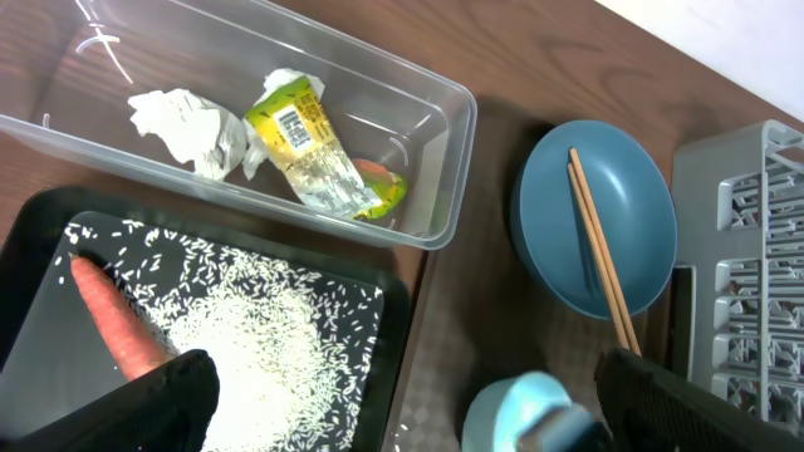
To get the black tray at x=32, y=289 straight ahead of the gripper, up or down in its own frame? down
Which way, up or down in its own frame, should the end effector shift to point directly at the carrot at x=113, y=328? down
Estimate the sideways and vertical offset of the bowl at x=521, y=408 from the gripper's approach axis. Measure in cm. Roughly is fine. 9 cm right, then 20 cm down
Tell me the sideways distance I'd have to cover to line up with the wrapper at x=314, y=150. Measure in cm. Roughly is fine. 7 cm left
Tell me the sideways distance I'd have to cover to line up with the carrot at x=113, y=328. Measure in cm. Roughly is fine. 20 cm left
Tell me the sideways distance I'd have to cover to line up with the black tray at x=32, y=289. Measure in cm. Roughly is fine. 26 cm left
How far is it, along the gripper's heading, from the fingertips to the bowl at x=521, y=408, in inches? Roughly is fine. ~6 in
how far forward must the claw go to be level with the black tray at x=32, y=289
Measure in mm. ~162 mm
